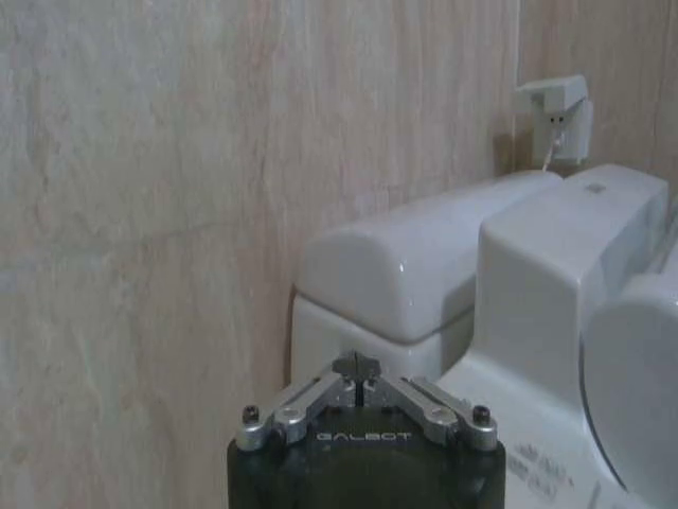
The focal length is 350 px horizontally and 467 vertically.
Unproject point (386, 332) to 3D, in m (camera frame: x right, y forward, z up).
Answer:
(0.034, 0.275, -0.043)

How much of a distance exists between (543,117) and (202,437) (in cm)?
79.3

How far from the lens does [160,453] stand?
1.036ft

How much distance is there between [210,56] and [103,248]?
0.158 metres

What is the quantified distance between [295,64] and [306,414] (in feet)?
1.075

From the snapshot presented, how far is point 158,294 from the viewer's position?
30.5cm

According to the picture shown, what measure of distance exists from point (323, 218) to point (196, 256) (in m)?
0.159

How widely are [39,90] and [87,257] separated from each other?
3.66 inches

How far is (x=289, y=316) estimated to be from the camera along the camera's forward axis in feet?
1.328

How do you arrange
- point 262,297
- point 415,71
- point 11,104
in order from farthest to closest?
point 415,71 → point 262,297 → point 11,104

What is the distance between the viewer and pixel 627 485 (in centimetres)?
19.2

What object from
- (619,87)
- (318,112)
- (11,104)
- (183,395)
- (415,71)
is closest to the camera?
(11,104)

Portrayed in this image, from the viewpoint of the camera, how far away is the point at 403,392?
0.146m

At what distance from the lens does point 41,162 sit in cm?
24.6

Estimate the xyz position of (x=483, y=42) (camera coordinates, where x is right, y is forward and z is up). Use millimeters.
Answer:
(278, 680, 324)

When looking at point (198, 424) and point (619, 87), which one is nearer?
point (198, 424)

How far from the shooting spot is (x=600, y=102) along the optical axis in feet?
2.309

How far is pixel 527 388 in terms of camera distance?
0.225 m

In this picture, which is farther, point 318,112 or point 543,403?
point 318,112

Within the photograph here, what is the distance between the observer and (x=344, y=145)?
44.5cm

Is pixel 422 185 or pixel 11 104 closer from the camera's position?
pixel 11 104

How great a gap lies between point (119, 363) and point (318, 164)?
25.4cm

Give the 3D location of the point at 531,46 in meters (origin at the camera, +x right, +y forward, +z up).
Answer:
(0.423, 0.772, 0.364)
